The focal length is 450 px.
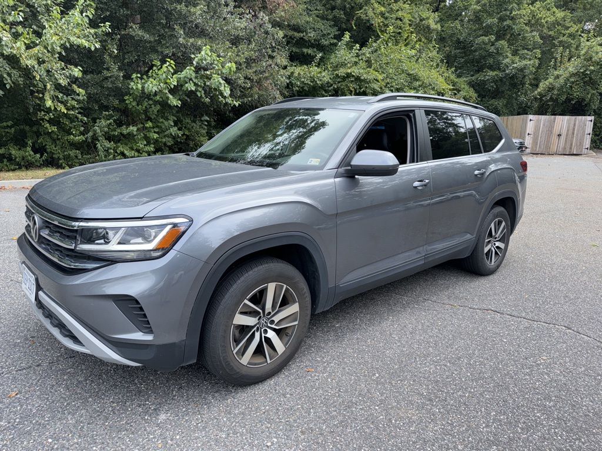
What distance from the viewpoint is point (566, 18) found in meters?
33.1

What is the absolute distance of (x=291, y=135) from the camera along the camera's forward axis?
136 inches

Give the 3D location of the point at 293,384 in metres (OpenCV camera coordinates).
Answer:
(-0.05, 0.98, 2.76)

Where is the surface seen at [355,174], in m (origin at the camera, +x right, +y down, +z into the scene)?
(0.37, -0.34, 3.01)

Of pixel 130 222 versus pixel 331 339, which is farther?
pixel 331 339

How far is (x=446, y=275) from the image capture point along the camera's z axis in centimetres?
475

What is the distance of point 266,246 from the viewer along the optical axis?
2.57 m

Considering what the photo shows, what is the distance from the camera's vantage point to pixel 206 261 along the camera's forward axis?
229 cm

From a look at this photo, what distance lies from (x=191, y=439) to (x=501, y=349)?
2.24 metres

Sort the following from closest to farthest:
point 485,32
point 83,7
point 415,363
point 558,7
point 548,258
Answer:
point 415,363 → point 548,258 → point 83,7 → point 485,32 → point 558,7

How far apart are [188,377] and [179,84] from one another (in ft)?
33.9

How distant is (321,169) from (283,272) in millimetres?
769

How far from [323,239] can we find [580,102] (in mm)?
27246

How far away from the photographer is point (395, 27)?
22.7 meters

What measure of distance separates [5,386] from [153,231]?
54.6 inches

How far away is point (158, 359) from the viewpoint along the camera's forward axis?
2285mm

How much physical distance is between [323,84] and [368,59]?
3.13 m

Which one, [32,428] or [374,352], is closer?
[32,428]

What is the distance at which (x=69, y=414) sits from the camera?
7.85 ft

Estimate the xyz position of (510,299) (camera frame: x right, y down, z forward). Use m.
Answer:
(1.93, 0.68, 4.16)

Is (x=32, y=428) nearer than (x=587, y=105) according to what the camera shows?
Yes

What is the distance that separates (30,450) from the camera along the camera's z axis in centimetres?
214

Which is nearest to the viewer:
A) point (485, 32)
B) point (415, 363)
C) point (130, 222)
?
point (130, 222)
